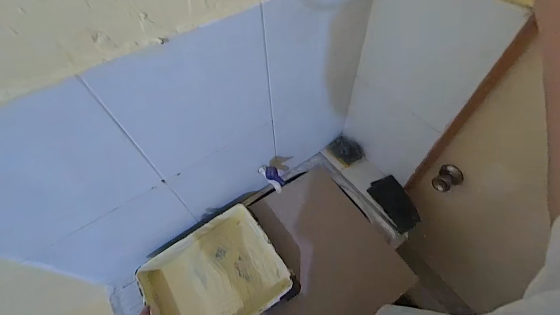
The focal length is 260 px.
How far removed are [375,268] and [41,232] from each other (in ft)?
2.666

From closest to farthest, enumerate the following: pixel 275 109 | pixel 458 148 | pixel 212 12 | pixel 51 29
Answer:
pixel 51 29 → pixel 212 12 → pixel 275 109 → pixel 458 148

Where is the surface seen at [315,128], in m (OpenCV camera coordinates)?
(0.114, -0.093, 0.845)

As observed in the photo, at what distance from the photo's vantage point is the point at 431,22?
0.548 meters

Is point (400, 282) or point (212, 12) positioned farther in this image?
point (400, 282)

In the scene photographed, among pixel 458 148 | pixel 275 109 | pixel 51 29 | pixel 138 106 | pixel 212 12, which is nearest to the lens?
pixel 51 29

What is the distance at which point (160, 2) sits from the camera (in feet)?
1.181

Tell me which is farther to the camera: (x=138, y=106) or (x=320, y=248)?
(x=320, y=248)

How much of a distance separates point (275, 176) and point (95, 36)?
523 millimetres

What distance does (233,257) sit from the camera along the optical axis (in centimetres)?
74.1

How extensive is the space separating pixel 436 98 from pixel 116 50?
64.5cm

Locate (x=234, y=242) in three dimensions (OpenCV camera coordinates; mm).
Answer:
(-134, 246, 761)

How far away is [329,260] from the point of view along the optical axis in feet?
2.524

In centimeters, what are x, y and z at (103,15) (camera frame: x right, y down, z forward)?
(-22.4, -18.1, 33.2)

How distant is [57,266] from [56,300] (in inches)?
12.47

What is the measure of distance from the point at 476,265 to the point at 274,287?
0.515 meters

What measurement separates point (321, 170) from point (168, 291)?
595 millimetres

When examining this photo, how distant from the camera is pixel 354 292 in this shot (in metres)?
0.718

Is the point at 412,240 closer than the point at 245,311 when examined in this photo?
No

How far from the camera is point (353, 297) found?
2.330 ft

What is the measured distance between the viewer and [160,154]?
0.551m

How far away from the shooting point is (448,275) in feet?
2.303

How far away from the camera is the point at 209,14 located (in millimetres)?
407
